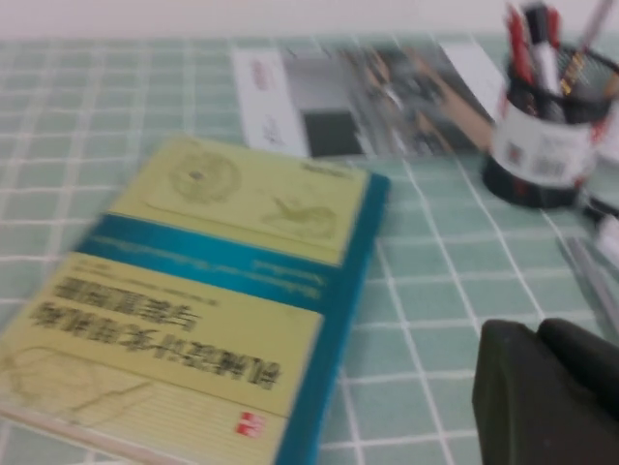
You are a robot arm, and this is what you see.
what depth is the point at x=519, y=409 at
No need to be exact. Say it as you would aloud.
Eight centimetres
please estimate depth for the yellow-teal book at pixel x=208, y=292
No need to be exact. Say it as you would aloud.
Forty centimetres
Please compute the straight-line distance between the point at x=345, y=247 and the point at x=519, y=409. No need to be exact. Say it as you would aloud.
Thirty-five centimetres
Is the point at x=394, y=130 less than 30 centimetres out from the lens? (Y/N)
N
The point at x=43, y=166: how much farther than the point at x=345, y=247? No need to be exact. Say it as you would aloud.
Eleven centimetres
If you measured straight from the yellow-teal book at pixel x=208, y=292 to the point at x=43, y=166 with a ruler, what would you get? No need to be exact. Say it as you would aloud.
Twenty-five centimetres
Which is more close to camera, the point at x=372, y=237 or the point at x=600, y=425?
The point at x=600, y=425
